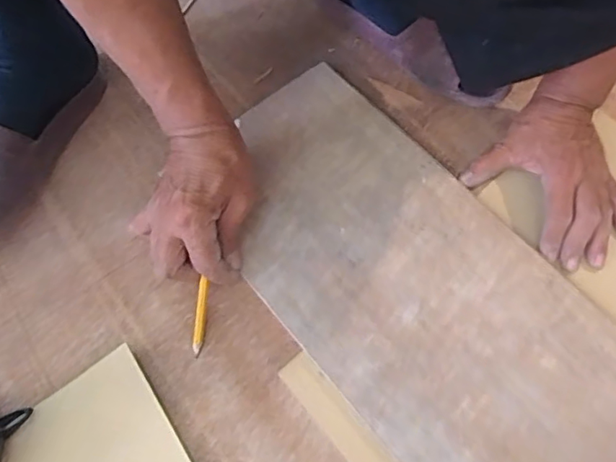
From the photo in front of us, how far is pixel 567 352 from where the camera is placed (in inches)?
16.35

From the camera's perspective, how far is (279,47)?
55.6cm

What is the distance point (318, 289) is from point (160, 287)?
13.1 cm

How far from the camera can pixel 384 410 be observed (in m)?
0.405

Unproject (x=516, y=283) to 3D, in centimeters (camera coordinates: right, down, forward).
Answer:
(17.3, 4.1, 44.1)

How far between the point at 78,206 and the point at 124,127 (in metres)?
0.088

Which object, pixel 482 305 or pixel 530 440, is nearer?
pixel 530 440

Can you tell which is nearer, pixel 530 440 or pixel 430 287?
pixel 530 440

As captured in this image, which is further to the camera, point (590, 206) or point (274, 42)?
point (274, 42)

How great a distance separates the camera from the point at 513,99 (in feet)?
1.689

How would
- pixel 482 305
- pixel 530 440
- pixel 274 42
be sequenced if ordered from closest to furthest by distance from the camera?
1. pixel 530 440
2. pixel 482 305
3. pixel 274 42

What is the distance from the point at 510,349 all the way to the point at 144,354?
287 millimetres

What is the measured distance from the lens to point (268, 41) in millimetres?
559

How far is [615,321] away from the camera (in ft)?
1.417

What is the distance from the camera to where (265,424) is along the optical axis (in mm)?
413

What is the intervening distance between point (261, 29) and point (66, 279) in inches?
12.63

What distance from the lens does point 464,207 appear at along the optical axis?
0.468 m

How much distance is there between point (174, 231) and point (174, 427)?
0.144m

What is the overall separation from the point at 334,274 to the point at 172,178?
0.500 ft

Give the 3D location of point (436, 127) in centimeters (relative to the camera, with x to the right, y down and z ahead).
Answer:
(12.9, -10.5, 51.4)

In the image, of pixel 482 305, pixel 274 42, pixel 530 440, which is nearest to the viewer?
pixel 530 440

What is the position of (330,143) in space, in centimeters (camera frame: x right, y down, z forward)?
(2.2, -8.5, 49.5)

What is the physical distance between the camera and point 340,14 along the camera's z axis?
1.834 ft
